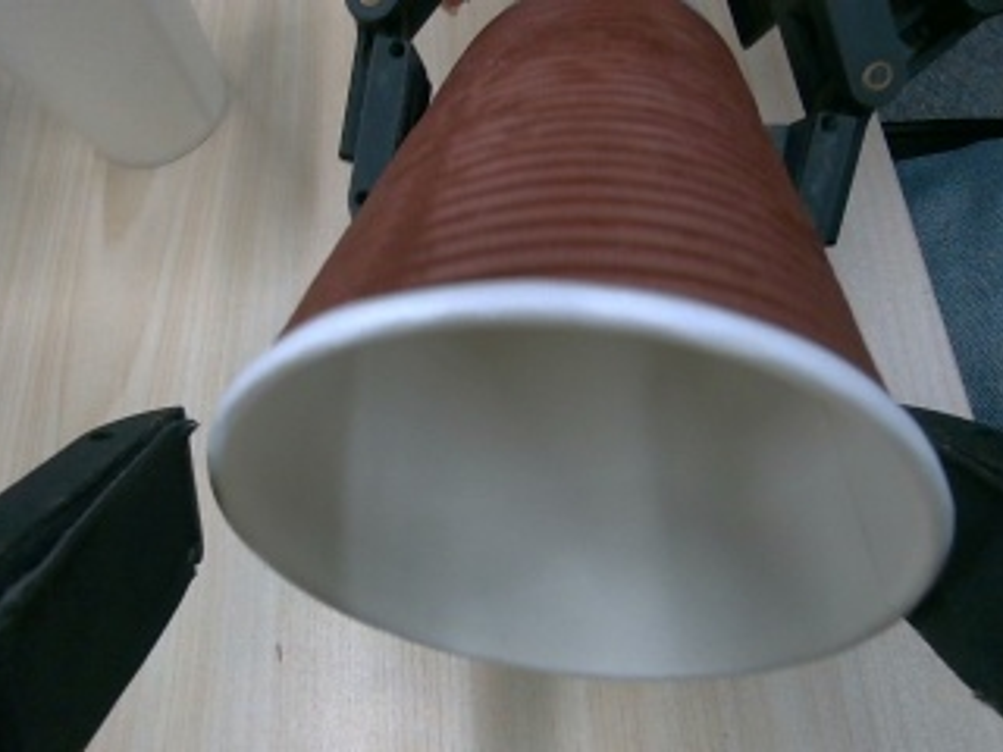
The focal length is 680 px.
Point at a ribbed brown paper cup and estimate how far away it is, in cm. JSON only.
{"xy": [578, 308], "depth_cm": 5.4}
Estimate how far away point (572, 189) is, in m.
0.07
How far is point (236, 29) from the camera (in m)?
0.26
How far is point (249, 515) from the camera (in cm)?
8.1
